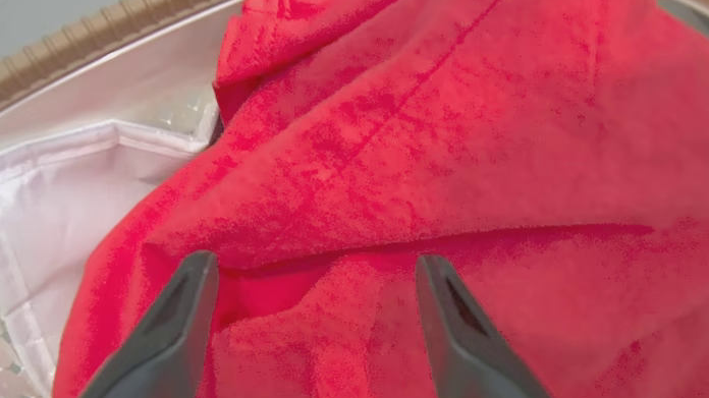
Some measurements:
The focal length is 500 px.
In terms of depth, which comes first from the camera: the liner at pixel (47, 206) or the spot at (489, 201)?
The spot at (489, 201)
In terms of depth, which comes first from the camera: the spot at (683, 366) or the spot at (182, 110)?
The spot at (683, 366)
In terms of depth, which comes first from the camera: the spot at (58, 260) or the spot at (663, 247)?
The spot at (663, 247)
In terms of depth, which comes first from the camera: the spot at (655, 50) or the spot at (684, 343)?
The spot at (655, 50)
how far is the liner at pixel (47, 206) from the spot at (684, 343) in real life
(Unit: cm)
Around 21.2 cm
